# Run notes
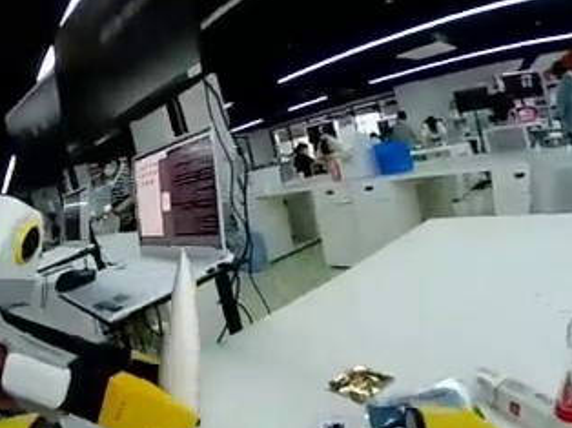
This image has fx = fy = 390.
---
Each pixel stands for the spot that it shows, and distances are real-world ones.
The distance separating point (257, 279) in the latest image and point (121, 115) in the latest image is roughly 2.9 m.
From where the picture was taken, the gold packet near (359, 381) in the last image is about 0.4 m away.
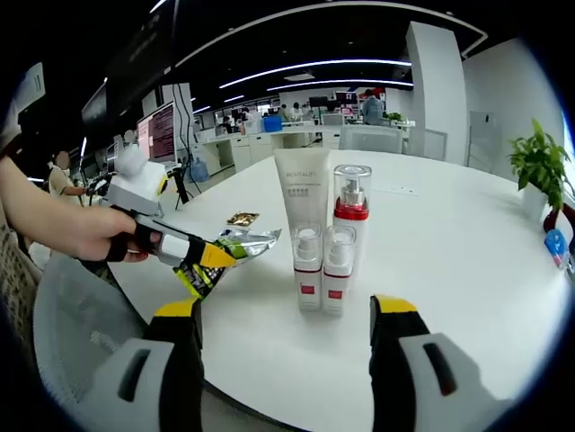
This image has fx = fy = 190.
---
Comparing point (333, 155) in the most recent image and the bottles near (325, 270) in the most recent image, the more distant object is point (333, 155) in the most recent image.
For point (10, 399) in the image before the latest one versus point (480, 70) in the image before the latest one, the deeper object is point (480, 70) in the image before the latest one.
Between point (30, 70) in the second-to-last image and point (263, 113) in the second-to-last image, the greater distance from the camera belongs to point (263, 113) in the second-to-last image.
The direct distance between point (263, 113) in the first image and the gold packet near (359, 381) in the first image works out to 5.1 m.
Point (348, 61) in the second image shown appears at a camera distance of 3.1 m.
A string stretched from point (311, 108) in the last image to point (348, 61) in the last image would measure 1.7 m.
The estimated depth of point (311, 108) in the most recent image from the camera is 4.5 m.
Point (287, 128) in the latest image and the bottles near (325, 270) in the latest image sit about 3.0 m from each other.
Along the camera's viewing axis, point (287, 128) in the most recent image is 2.8 m out.
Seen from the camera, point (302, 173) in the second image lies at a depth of 0.2 m.
